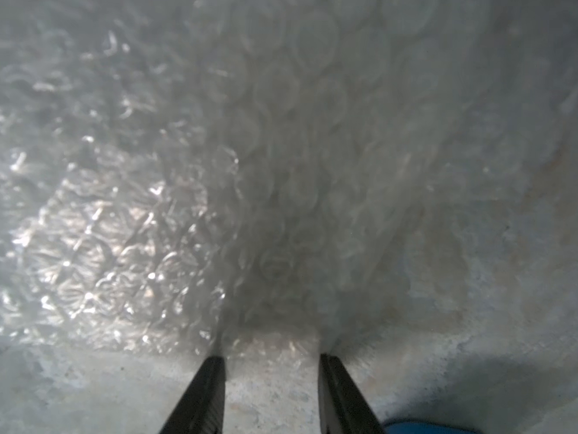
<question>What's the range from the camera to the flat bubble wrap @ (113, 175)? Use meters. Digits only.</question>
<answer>0.071</answer>
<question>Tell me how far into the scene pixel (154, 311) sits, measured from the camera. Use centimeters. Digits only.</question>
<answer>8.7</answer>
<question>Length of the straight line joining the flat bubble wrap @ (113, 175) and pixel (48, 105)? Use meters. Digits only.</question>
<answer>0.020</answer>
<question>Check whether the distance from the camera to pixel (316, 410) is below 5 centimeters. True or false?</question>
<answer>false</answer>
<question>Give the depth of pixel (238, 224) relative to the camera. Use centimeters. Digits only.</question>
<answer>8.2</answer>
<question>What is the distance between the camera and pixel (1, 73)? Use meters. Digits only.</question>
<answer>0.059</answer>
